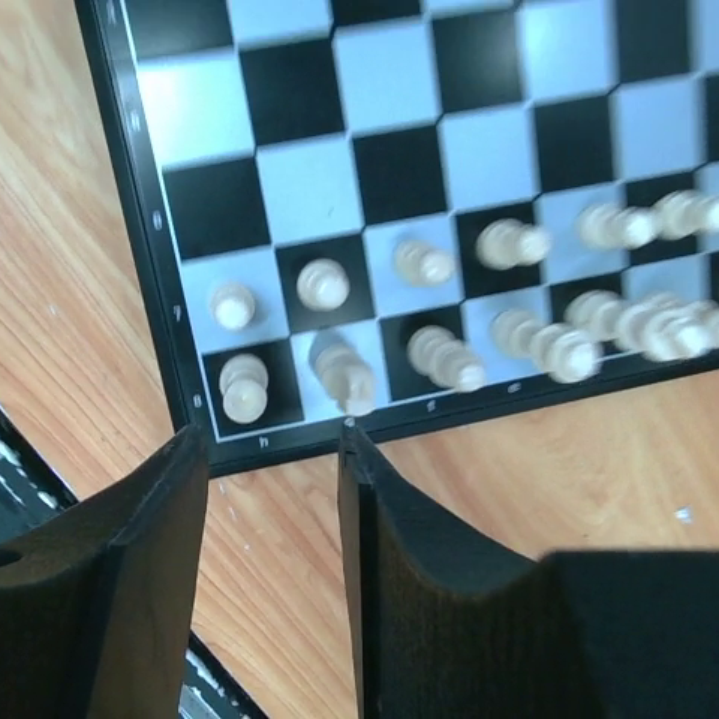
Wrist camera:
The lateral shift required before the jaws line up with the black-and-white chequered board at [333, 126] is 0.7 inches to the right.
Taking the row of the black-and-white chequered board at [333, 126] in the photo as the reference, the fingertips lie below it.
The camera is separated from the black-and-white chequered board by 8.4 inches.
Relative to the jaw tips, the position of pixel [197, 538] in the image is lower.
